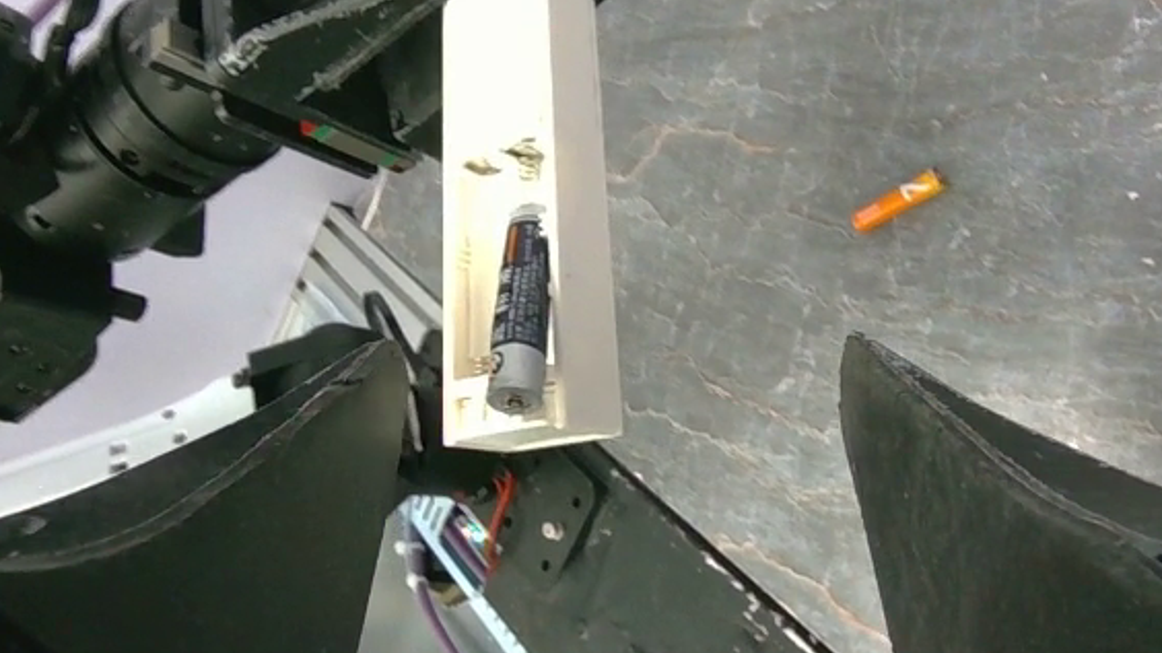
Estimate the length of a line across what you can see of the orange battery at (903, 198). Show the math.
Real span: about 4.1 cm
Opposite edges: (856, 225), (940, 177)
Span in pixels = sqrt((940 - 856)^2 + (225 - 177)^2) = 97 px
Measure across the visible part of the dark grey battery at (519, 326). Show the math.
Real span: about 4.1 cm
Opposite edges: (514, 413), (528, 204)
Span in pixels = sqrt((528 - 514)^2 + (413 - 204)^2) = 209 px
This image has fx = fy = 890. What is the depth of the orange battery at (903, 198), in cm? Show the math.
Depth = focal length * real span / span in pixels = 890 * 4.1 / 97 = 37.6 cm
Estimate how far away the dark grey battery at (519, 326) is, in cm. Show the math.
Depth = focal length * real span / span in pixels = 890 * 4.1 / 209 = 17.5 cm
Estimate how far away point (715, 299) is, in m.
0.457
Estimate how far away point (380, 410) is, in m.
0.134
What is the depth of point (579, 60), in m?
0.192
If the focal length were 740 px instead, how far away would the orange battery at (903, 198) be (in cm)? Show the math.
Depth = focal length * real span / span in pixels = 740 * 4.1 / 97 = 31.3 cm
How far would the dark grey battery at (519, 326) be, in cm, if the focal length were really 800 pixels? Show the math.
Depth = focal length * real span / span in pixels = 800 * 4.1 / 209 = 15.7 cm
